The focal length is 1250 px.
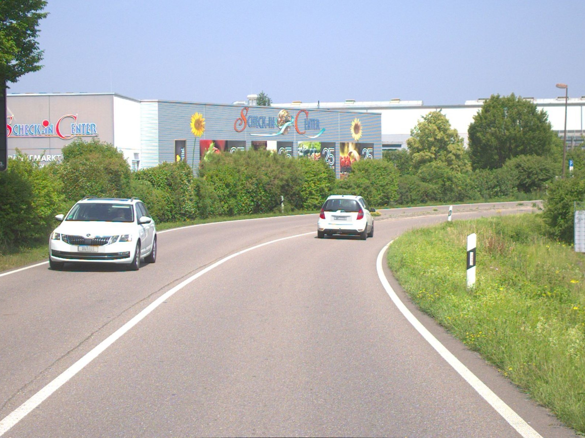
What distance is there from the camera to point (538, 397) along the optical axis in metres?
9.62

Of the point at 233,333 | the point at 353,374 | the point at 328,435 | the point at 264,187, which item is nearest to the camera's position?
the point at 328,435

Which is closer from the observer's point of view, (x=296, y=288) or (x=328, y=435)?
(x=328, y=435)

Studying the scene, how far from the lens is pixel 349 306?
18100 millimetres

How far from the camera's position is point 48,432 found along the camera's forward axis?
26.8ft

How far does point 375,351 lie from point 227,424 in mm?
4385

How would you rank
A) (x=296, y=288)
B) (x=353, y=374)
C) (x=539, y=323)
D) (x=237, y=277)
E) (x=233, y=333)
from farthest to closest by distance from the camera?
(x=237, y=277) > (x=296, y=288) > (x=233, y=333) > (x=539, y=323) > (x=353, y=374)

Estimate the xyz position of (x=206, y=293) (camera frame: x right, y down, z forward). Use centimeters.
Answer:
(-136, 117, 1980)

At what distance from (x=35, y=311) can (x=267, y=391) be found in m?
7.32

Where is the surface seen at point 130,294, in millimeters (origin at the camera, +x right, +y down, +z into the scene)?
(-2506, 1158, 19397)

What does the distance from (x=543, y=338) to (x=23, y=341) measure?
5546mm

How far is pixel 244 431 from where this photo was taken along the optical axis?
27.2 feet

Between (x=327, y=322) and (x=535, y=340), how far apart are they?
416 cm

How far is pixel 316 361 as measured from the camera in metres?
12.0

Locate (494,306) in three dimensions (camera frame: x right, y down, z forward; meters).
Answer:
(2.38, 1.03, 14.77)

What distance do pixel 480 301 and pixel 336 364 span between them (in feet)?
15.2

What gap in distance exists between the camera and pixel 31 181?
3141cm

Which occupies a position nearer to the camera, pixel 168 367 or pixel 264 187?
pixel 168 367

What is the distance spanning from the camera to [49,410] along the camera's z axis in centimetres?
907

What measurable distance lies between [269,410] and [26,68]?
62.5ft

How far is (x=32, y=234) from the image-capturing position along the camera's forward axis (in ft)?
104

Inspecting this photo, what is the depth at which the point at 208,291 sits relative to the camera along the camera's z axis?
20.4 meters

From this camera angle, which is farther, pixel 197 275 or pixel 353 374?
pixel 197 275
